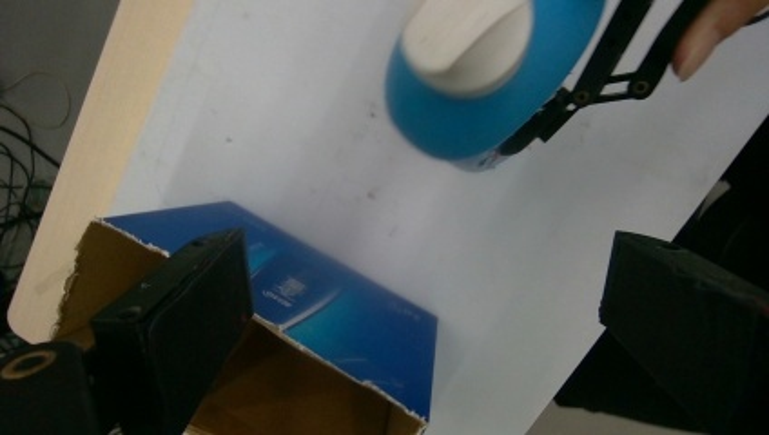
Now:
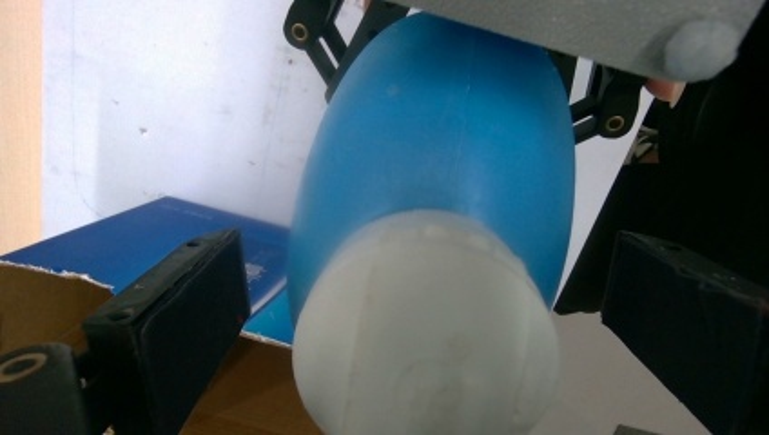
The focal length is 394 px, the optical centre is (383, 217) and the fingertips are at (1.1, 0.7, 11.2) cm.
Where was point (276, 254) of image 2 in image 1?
[319, 276]
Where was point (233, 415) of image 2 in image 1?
[240, 416]
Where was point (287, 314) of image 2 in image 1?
[326, 332]
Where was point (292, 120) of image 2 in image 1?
[360, 164]
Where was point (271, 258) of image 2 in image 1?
[313, 278]
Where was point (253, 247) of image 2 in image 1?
[296, 265]
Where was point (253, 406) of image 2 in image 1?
[260, 413]
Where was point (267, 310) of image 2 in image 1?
[306, 324]
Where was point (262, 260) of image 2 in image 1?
[305, 278]
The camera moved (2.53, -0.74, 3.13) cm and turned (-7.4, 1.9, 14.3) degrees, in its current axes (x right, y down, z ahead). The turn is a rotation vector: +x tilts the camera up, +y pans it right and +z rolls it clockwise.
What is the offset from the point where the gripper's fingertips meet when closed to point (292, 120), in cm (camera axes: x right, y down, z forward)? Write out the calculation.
In image 1: (360, 164)
Lens distortion: small
With the camera's turn undone = (360, 164) rotated by (7.4, -1.9, -14.3) degrees = (327, 121)
Parallax in x = 327 - 292 = 35 px
Pixels from centre = 327 - 383 = -56 px
Depth = (focal length × move right - pixels from centre × move ahead) / parallax = (394 × 2.53 - (-56) × 3.13) / 35 = (996.82 - (-175.28)) / 35 = 1172.1 / 35 = 33.5 cm
Right of the camera = (x - centre x) × depth / focal length = (292 - 383) × 33.5 / 394 = -7.7 cm
Down from the camera = (y - centre y) × depth / focal length = (120 - 217) × 33.5 / 394 = -8.2 cm
Offset = (right, down, depth) - fingertips = (-7.7, -8.2, 33.5) - (1.1, 0.7, 11.2) = (-8.8, -8.9, 22.3) cm
If I closed now, would that point be between the fingertips? no
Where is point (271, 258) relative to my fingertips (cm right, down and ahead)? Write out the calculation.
In image 1: (313, 278)
Lens distortion: small
With the camera's turn undone = (313, 278) rotated by (7.4, -1.9, -14.3) degrees = (312, 244)
Parallax in x = 312 - 271 = 41 px
Pixels from centre = 312 - 383 = -71 px
Depth = (focal length × move right - pixels from centre × move ahead) / parallax = (394 × 2.53 - (-71) × 3.13) / 41 = (996.82 - (-222.23)) / 41 = 1219.05 / 41 = 29.7 cm
Right of the camera = (x - centre x) × depth / focal length = (271 - 383) × 29.7 / 394 = -8.4 cm
Down from the camera = (y - centre y) × depth / focal length = (258 - 217) × 29.7 / 394 = 3.1 cm
Offset = (right, down, depth) - fingertips = (-8.4, 3.1, 29.7) - (1.1, 0.7, 11.2) = (-9.5, 2.4, 18.5) cm
If I closed now, would that point be between the fingertips? no
